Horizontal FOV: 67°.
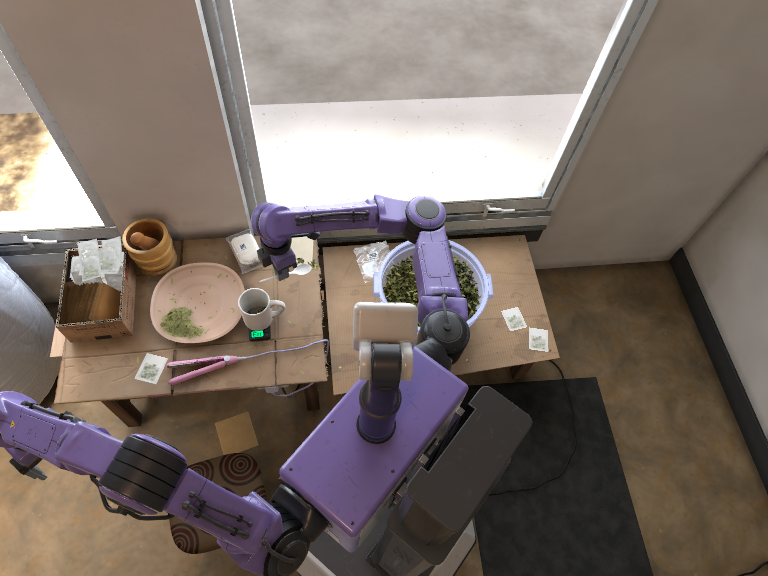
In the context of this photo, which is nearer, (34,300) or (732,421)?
(34,300)

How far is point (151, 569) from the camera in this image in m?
1.644

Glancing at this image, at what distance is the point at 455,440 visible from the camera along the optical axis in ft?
2.694

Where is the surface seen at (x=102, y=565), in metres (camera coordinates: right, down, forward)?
(-0.790, 0.779, 1.642)

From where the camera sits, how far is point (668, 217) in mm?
2020

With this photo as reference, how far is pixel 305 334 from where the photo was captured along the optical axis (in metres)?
1.575

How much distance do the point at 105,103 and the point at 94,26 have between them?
192 millimetres

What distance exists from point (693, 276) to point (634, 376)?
45.4cm

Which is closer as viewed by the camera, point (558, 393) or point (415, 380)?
point (415, 380)

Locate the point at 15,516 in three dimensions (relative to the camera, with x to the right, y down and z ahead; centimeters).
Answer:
(-106.5, 66.1, 169.2)

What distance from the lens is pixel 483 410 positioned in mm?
846

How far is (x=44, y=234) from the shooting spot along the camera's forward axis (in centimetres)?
171.0

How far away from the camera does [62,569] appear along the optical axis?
1631 millimetres

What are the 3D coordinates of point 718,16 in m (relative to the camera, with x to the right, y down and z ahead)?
(0.756, -0.613, 1.322)

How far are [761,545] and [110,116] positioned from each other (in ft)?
7.065

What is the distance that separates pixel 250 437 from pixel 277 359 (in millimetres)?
444

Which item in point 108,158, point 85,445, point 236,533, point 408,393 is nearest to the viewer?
point 85,445

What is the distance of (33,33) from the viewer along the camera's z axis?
1.111 meters

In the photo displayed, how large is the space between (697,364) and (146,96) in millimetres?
1932

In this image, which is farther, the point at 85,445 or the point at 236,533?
the point at 236,533

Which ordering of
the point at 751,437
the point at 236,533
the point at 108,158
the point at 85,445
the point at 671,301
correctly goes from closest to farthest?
1. the point at 85,445
2. the point at 236,533
3. the point at 108,158
4. the point at 751,437
5. the point at 671,301

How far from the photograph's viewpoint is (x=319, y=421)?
1884 millimetres

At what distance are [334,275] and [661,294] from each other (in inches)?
49.41
